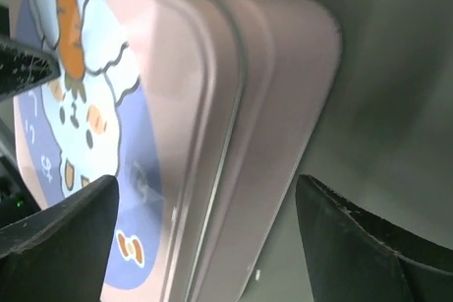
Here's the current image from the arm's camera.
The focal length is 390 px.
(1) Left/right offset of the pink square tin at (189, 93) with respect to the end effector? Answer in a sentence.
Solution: The off-center distance of the pink square tin from the gripper centerline is 0.4 centimetres to the left.
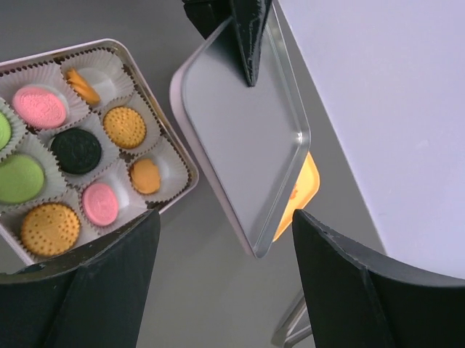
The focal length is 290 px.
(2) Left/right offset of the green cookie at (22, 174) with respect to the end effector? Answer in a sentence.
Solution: The off-center distance of the green cookie at (22, 174) from the gripper centerline is 17.9 centimetres to the left.
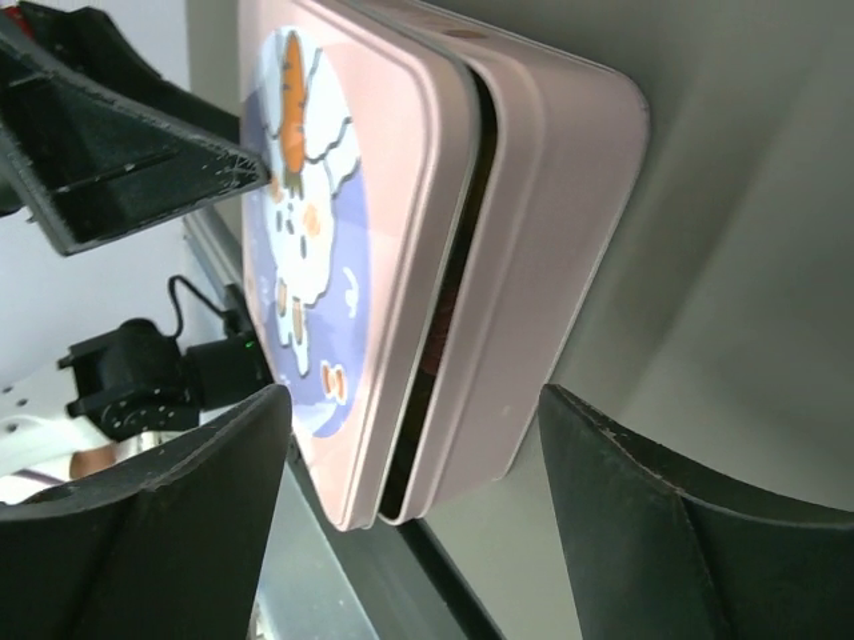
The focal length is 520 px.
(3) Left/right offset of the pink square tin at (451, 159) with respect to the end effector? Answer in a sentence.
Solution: The off-center distance of the pink square tin from the gripper centerline is 0.9 centimetres to the right.
